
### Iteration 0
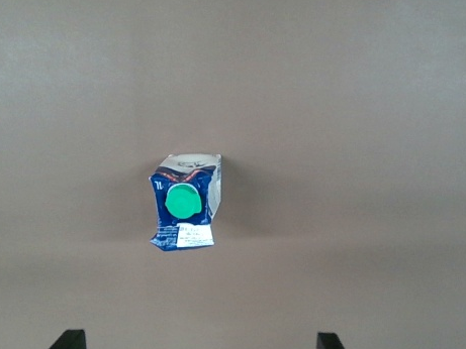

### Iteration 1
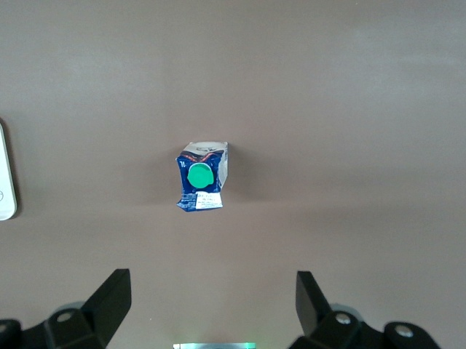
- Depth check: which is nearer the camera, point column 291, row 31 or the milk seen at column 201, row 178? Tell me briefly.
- The milk seen at column 201, row 178.
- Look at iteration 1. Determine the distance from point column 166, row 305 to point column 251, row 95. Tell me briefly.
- Looks like 49.8 centimetres.
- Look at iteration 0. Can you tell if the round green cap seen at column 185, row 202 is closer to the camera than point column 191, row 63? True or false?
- True.
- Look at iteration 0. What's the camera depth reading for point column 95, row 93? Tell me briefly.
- Point column 95, row 93 sits about 54.6 centimetres away.
